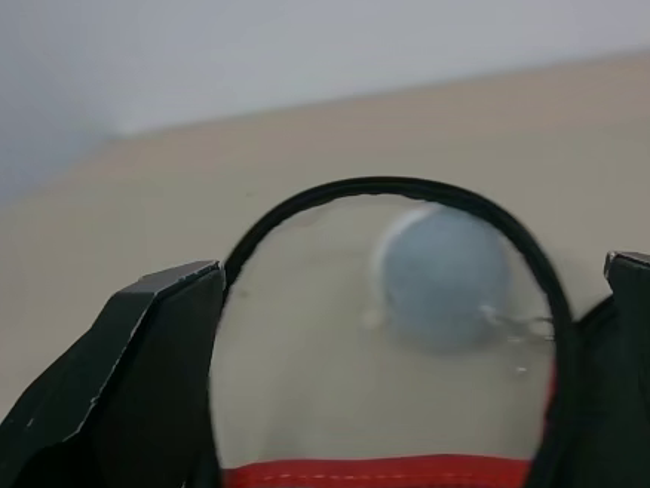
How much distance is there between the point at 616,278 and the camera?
0.097 m

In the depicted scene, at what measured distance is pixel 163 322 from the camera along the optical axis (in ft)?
0.250

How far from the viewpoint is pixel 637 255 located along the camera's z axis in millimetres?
94

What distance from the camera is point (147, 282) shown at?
8.6cm

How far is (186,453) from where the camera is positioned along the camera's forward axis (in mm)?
83

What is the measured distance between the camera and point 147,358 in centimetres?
7.2

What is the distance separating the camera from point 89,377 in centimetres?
6.5

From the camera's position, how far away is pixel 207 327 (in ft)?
0.309

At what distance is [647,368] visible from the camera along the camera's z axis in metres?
0.088
